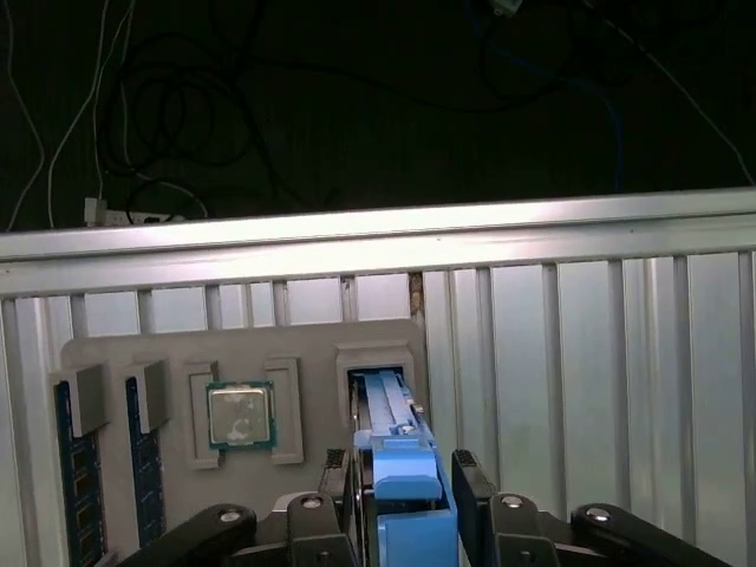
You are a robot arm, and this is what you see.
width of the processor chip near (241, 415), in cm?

3.6 cm.

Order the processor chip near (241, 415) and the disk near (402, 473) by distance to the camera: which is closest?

The disk.

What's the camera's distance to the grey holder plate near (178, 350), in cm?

26.5 cm.

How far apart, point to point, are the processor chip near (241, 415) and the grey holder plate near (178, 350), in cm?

5.3 cm.

